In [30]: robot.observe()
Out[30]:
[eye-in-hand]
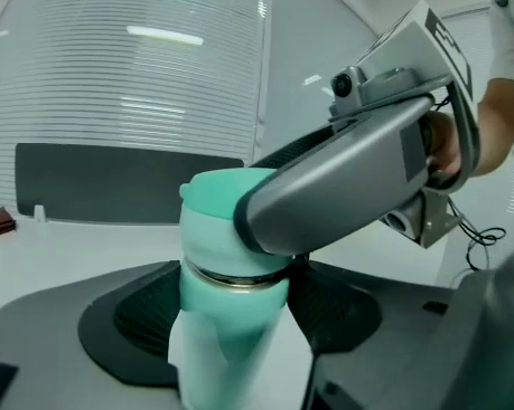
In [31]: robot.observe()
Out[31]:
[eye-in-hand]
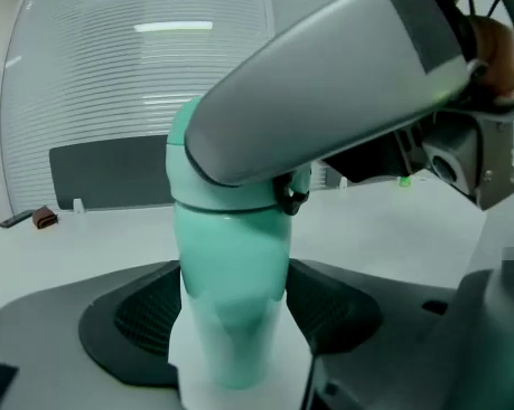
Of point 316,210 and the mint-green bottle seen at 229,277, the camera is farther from point 316,210.
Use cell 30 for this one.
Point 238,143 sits 61.4 cm from the camera.
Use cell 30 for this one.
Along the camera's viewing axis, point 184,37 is 39.3 cm out.
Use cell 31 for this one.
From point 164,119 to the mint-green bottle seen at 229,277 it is 60.3 cm.
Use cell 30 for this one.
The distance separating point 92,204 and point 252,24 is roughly 94.7 cm.
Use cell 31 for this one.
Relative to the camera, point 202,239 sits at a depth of 6.6 cm.
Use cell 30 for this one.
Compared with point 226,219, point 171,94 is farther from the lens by 38.2 cm.
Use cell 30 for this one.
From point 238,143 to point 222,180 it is 59.7 cm.
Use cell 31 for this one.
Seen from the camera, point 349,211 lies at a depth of 54.8 cm.
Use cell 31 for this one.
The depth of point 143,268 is 5.7 cm.
